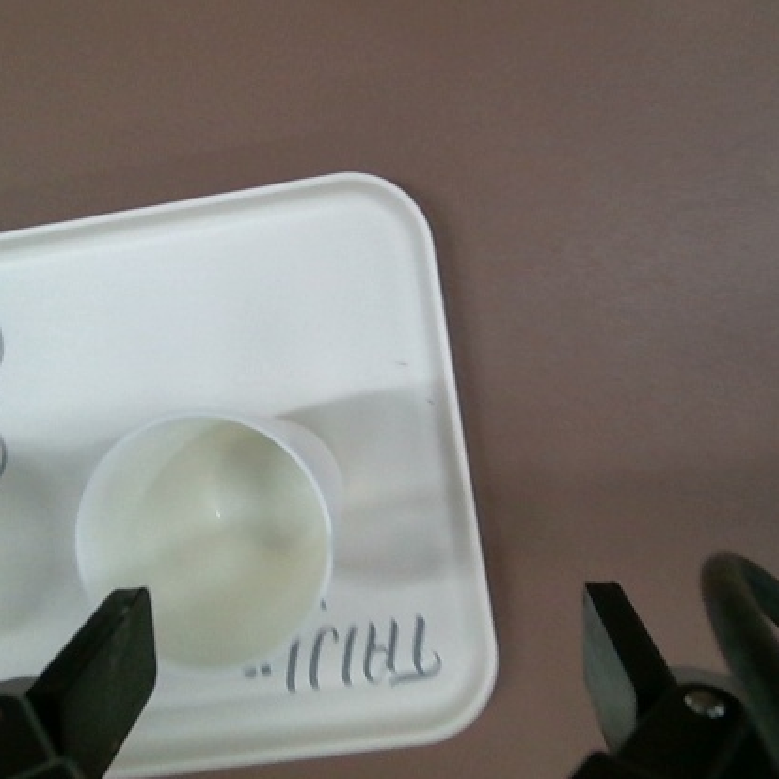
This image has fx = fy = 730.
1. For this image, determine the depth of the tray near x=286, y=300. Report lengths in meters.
approx. 0.294 m
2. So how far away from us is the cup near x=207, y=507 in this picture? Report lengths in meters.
approx. 0.289 m
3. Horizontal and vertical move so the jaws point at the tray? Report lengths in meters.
left 0.039 m, then up 0.056 m
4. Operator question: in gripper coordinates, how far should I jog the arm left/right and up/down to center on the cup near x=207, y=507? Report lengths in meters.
left 0.070 m, then down 0.025 m
